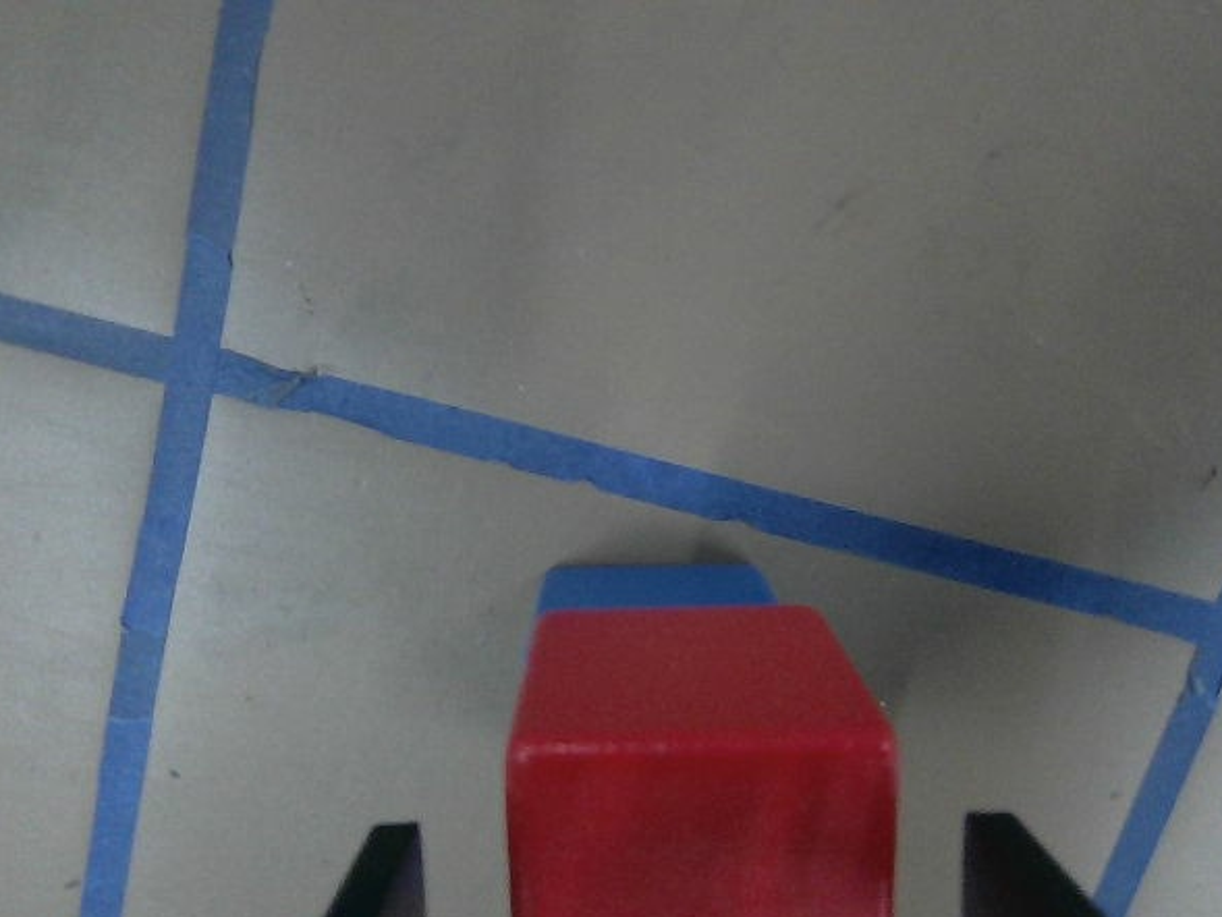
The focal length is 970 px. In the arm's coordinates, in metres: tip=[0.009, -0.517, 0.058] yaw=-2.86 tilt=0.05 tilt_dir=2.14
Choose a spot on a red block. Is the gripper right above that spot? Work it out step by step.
Red block: pixel (702, 801)
Spot straight below the gripper: (687, 845)
Error right in the image ≈ -0.001 m
Error up in the image ≈ 0.025 m
Image right, in the arm's axes = (cos(yaw), sin(yaw)) = (cos(-2.86), sin(-2.86)) = (-0.961, -0.278)
Image up, in the arm's axes = (-sin(yaw), cos(yaw)) = (0.278, -0.961)
Move = error right * image right + error up * image up = -0.001 * (-0.961, -0.278) + 0.025 * (0.278, -0.961) = (0.008, -0.024) m
Goal = tip + move = (0.009, -0.517) + (0.008, -0.024) = (0.017, -0.541) m
Distance to move = sqrt(0.008^2 + (-0.024)^2) = 0.025 m
Lined up (within 0.02 m)? 0.025 >= 0.02, so no
